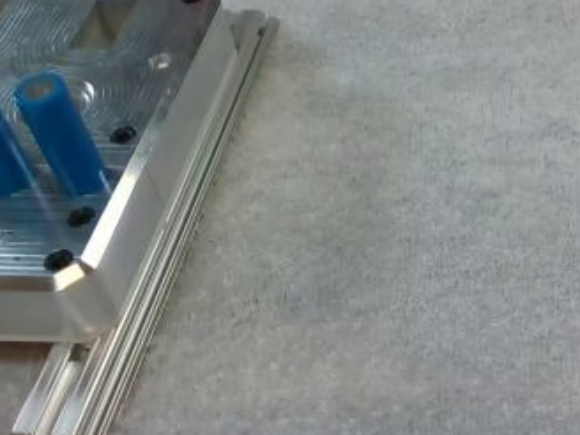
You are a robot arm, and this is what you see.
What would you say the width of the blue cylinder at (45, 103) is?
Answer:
0.7 in
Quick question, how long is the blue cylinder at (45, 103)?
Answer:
1.9 in
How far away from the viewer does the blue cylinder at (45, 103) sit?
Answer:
15.4 in
